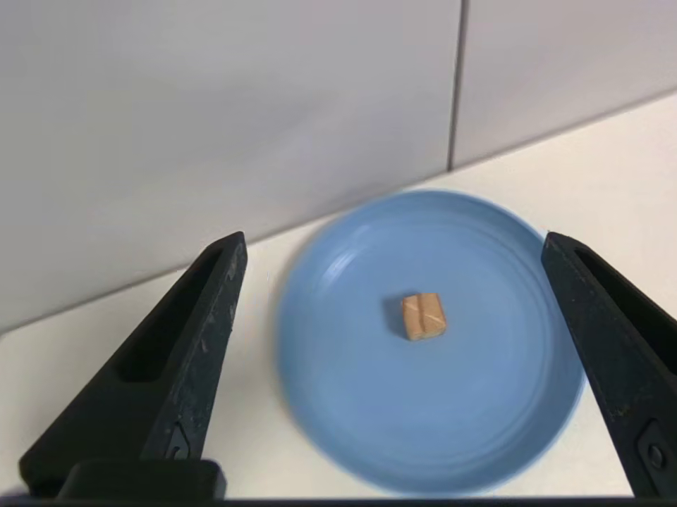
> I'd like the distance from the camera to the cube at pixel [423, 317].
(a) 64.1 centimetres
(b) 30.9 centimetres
b
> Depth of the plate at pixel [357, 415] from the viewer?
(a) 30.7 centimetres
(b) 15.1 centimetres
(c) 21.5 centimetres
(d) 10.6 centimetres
a
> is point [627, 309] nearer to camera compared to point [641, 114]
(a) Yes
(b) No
a
